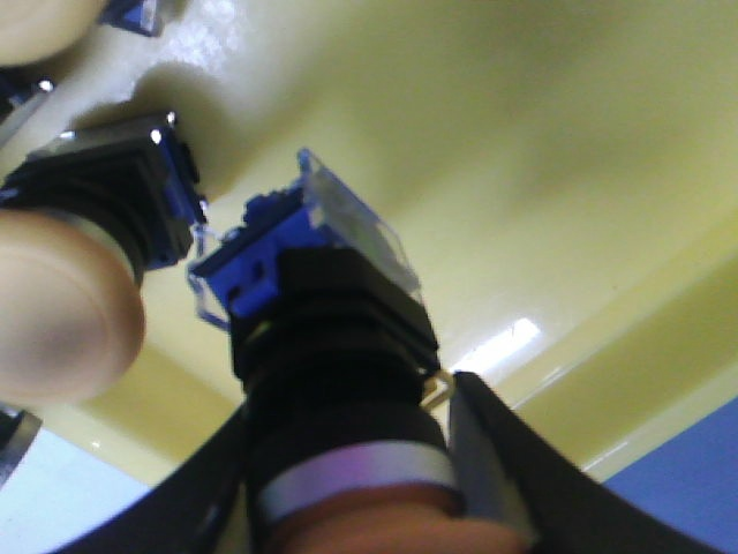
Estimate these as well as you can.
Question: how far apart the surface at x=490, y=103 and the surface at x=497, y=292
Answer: ~65 millimetres

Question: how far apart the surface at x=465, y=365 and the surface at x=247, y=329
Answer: ~131 millimetres

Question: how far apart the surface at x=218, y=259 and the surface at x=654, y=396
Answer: ~162 millimetres

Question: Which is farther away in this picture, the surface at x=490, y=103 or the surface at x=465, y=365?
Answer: the surface at x=465, y=365

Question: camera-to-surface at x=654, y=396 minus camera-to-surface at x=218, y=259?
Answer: ~91 millimetres

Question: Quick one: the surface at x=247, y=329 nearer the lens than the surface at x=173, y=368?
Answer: yes

